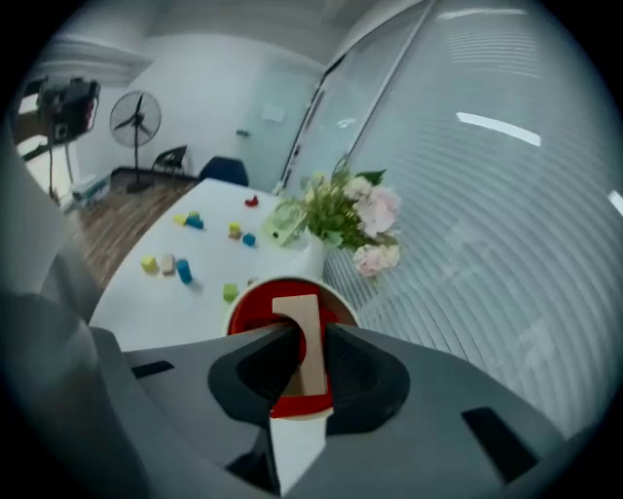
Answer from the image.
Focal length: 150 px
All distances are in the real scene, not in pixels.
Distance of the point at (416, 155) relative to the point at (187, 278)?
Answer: roughly 63.9 centimetres
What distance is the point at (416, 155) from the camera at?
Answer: roughly 28.9 centimetres
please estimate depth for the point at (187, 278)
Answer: roughly 28.6 centimetres
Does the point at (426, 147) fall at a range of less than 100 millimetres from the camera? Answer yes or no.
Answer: no
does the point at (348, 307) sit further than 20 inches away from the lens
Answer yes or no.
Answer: no
